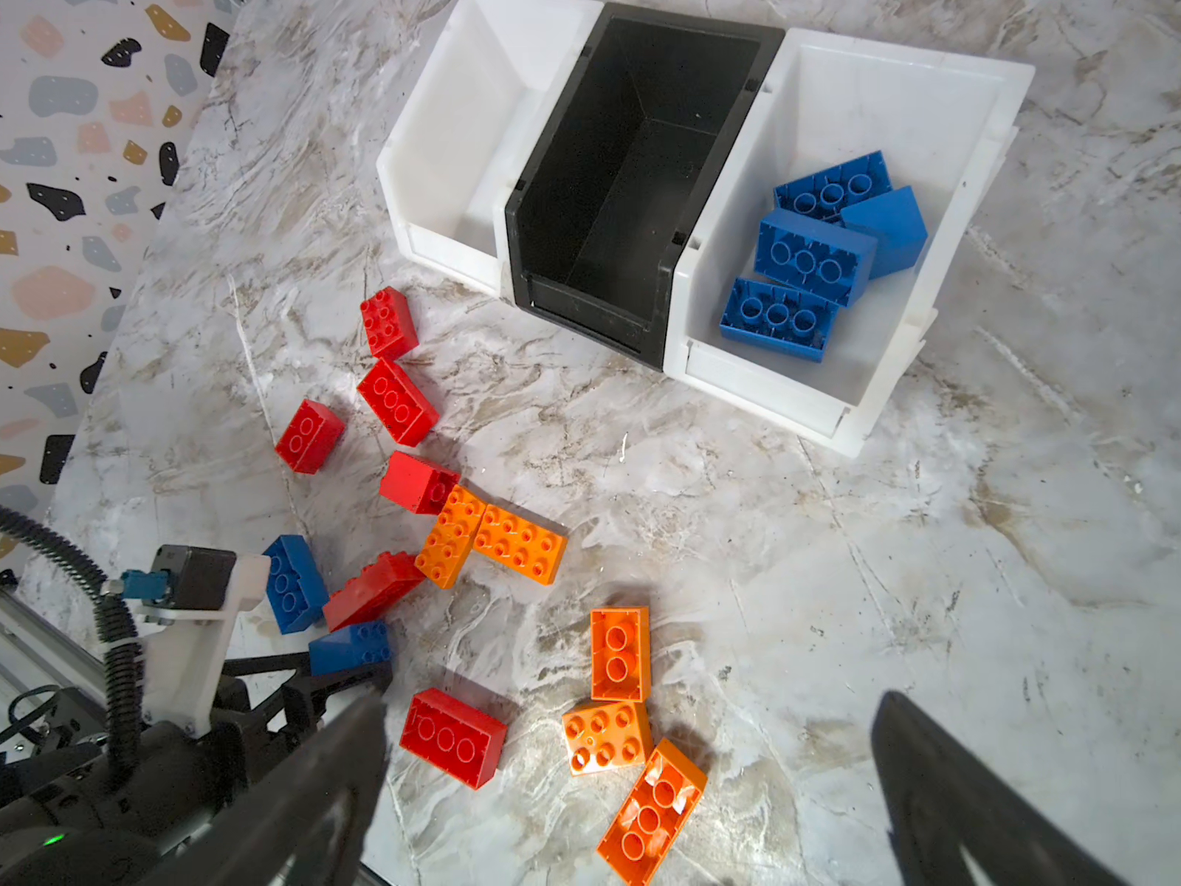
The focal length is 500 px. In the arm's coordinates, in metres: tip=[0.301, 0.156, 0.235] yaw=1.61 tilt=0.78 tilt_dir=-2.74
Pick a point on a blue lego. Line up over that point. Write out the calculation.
Blue lego: at (776, 318)
Spot straight below the gripper: (746, 622)
Offset right in the image ~ 0.030 m
Offset up in the image ~ 0.168 m
Image right, in the arm's axes = (cos(yaw), sin(yaw)) = (cos(1.61), sin(1.61)) = (-0.039, 0.999)
Image up, in the arm's axes = (-sin(yaw), cos(yaw)) = (-0.999, -0.039)
Move = offset right * image right + offset up * image up = 0.030 * (-0.039, 0.999) + 0.168 * (-0.999, -0.039) = (-0.169, 0.023) m
New position = tip + move = (0.301, 0.156) + (-0.169, 0.023) = (0.132, 0.179) m
Distance to move = sqrt((-0.169)**2 + 0.023**2) = 0.171 m
Lined up before moving (within 0.02 m)? 0.171 >= 0.02, so no
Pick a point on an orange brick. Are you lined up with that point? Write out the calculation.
Orange brick: at (608, 730)
Spot straight below the gripper: (746, 622)
Offset right in the image ~ -0.080 m
Offset up in the image ~ -0.057 m
Image right, in the arm's axes = (cos(yaw), sin(yaw)) = (cos(1.61), sin(1.61)) = (-0.039, 0.999)
Image up, in the arm's axes = (-sin(yaw), cos(yaw)) = (-0.999, -0.039)
Move = offset right * image right + offset up * image up = -0.080 * (-0.039, 0.999) + (-0.057) * (-0.999, -0.039) = (0.060, -0.078) m
New position = tip + move = (0.301, 0.156) + (0.060, -0.078) = (0.361, 0.078) m
Distance to move = sqrt(0.060**2 + (-0.078)**2) = 0.098 m
Lined up (within 0.02 m)? 0.098 >= 0.02, so no
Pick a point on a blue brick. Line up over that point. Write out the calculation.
Blue brick: at (298, 595)
Spot straight below the gripper: (746, 622)
Offset right in the image ~ -0.333 m
Offset up in the image ~ 0.012 m
Image right, in the arm's axes = (cos(yaw), sin(yaw)) = (cos(1.61), sin(1.61)) = (-0.039, 0.999)
Image up, in the arm's axes = (-sin(yaw), cos(yaw)) = (-0.999, -0.039)
Move = offset right * image right + offset up * image up = -0.333 * (-0.039, 0.999) + 0.012 * (-0.999, -0.039) = (0.001, -0.333) m
New position = tip + move = (0.301, 0.156) + (0.001, -0.333) = (0.302, -0.177) m
Distance to move = sqrt(0.001**2 + (-0.333)**2) = 0.333 m
Lined up before moving (within 0.02 m)? 0.333 >= 0.02, so no
